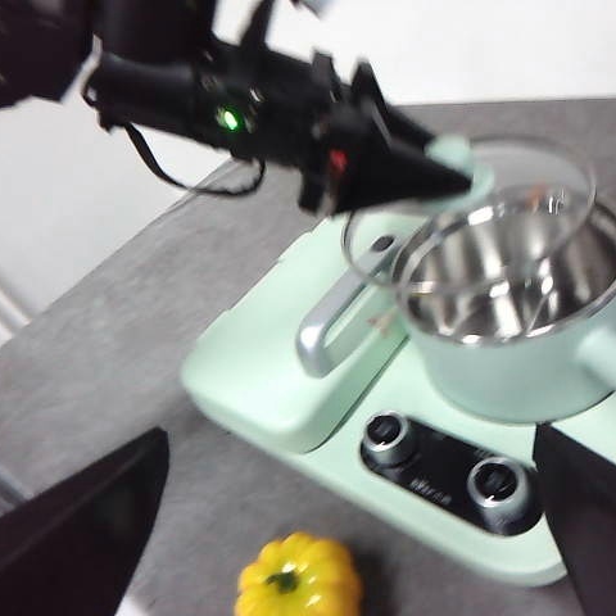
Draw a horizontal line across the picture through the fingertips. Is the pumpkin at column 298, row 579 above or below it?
In the picture, the pumpkin at column 298, row 579 is below the fingertips.
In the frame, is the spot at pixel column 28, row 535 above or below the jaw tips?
In the frame, the spot at pixel column 28, row 535 is below the jaw tips.
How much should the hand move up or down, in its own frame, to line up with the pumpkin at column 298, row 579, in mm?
It's 222 mm down in the gripper's frame.
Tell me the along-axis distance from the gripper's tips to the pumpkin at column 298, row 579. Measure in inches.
About 6.9 in.
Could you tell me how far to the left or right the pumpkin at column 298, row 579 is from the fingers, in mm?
Just about 33 mm left.
